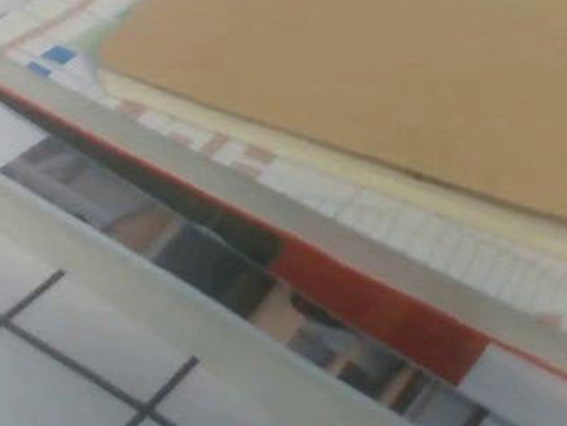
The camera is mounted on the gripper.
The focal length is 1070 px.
[INFO] the surface at (75,286) distance from lens: 294 mm.
[INFO] depth reading for the surface at (262,50): 277 mm.
[INFO] the surface at (457,241)/the surface at (25,141) farther from lens: The surface at (25,141).
[INFO] the surface at (366,116) depth: 261 mm.
[INFO] the surface at (88,275) distance from viewpoint: 287 mm.
[INFO] distance from the surface at (75,286) to the surface at (457,241): 107 mm.
[INFO] measured depth of the surface at (464,330): 246 mm.
